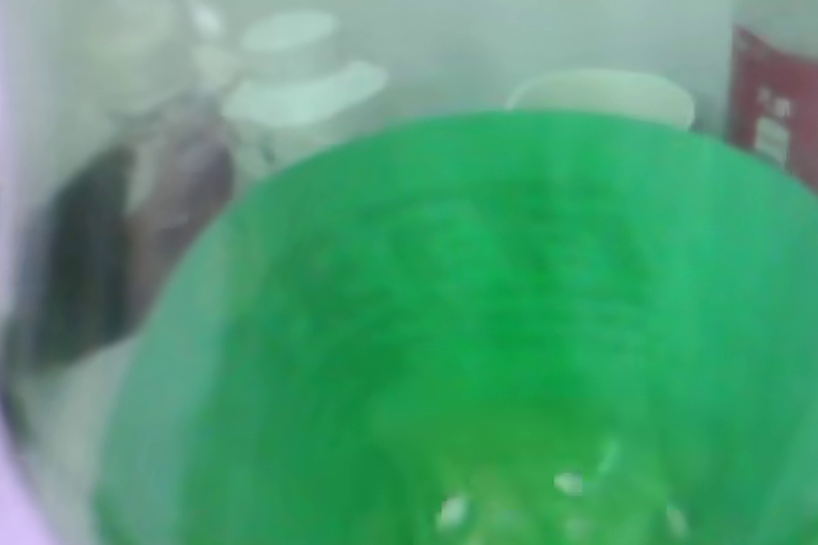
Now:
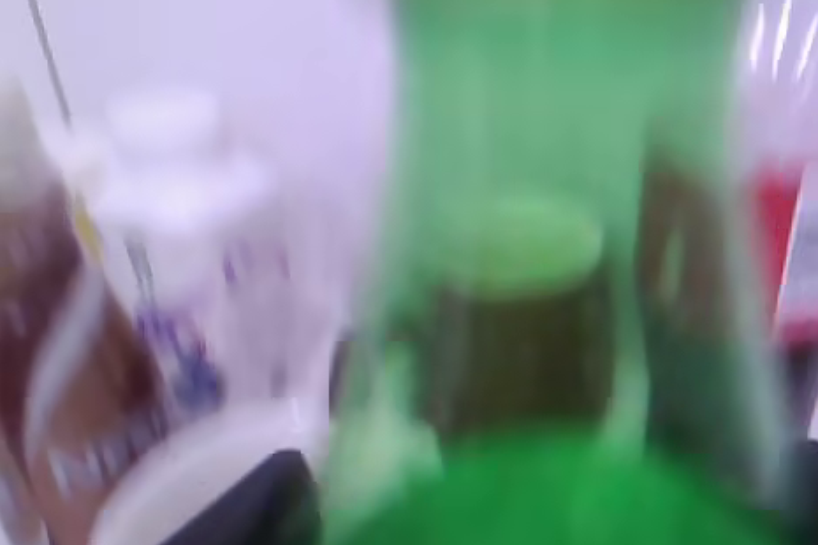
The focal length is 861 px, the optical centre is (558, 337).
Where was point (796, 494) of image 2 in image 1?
on the gripper
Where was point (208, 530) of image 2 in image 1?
on the gripper
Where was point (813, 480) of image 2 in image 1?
on the gripper
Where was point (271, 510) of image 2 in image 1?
on the gripper
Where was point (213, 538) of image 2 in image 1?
on the gripper
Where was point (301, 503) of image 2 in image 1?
on the gripper
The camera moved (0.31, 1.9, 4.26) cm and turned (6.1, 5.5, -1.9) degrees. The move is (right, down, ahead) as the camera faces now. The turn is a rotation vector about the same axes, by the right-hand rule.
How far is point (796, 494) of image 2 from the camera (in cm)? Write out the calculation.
Same point in image 1: it moves with the camera, so can't triangulate
Depth by eye: about 11.0 cm
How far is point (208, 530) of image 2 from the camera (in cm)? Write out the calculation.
Same point in image 1: it moves with the camera, so can't triangulate
Depth by eye: about 9.5 cm
